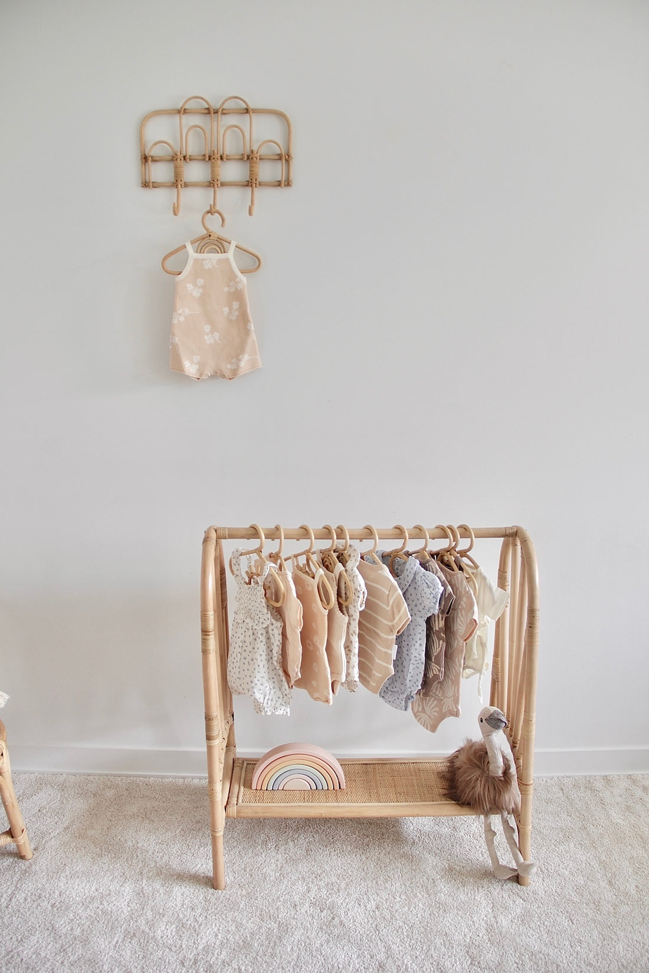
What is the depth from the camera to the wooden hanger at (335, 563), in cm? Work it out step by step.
Edge pixels: (323, 526), (347, 607)
Actual size across the view ~ 20.9 cm
Size in pixels = sqrt((347 - 323)**2 + (607 - 526)**2) = 84 px
Focal length ~ 620 px
Distance = focal length * actual size / size in pixels = 620 * 20.9 / 84 = 154.3 cm
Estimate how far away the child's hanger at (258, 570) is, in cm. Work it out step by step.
Edge pixels: (250, 526), (284, 601)
Actual size across the view ~ 19.9 cm
Size in pixels = sqrt((284 - 250)**2 + (601 - 526)**2) = 82 px
Distance = focal length * actual size / size in pixels = 620 * 19.9 / 82 = 150.5 cm
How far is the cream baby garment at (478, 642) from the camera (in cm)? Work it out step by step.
Edge pixels: (480, 567), (480, 703)
Actual size across the view ~ 34.5 cm
Size in pixels = 703 - 567 = 136 px
Distance = focal length * actual size / size in pixels = 620 * 34.5 / 136 = 157.3 cm
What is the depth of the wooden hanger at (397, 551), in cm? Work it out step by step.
Edge pixels: (397, 524), (394, 577)
Actual size across the view ~ 13.6 cm
Size in pixels = sqrt((397 - 394)**2 + (577 - 524)**2) = 53 px
Distance = focal length * actual size / size in pixels = 620 * 13.6 / 53 = 159.1 cm
